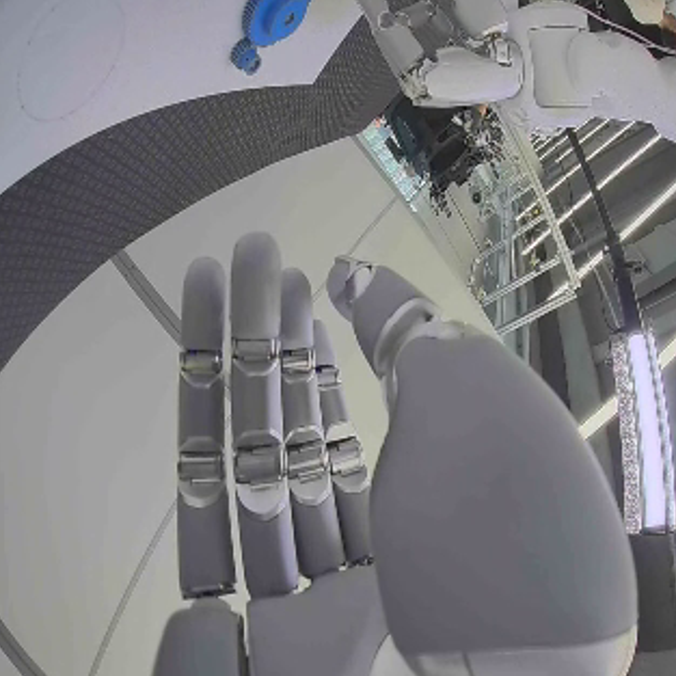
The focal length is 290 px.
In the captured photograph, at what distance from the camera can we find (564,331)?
195.1 centimetres

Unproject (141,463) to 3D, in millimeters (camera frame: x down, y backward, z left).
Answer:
(314, -862, 698)

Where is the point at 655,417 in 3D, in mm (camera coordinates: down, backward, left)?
(102, -324, -606)

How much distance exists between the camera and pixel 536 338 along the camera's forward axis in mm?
2105

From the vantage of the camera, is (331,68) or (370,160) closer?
(331,68)

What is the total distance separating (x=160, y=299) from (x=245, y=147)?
2.461 ft

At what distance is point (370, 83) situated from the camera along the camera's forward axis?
1.534ft

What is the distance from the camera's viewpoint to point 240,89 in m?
0.251

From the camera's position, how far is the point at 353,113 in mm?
544

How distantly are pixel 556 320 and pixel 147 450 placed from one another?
2.865 m

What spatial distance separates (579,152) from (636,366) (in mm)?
459

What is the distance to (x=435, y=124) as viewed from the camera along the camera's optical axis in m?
1.452

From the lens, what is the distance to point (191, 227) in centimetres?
97.1

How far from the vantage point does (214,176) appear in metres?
0.343

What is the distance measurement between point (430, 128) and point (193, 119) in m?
1.606

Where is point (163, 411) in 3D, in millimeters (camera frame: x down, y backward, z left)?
(184, -926, 623)

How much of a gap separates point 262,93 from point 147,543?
1110mm

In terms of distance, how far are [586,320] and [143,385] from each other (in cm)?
290.7

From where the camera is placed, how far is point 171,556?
2.845ft
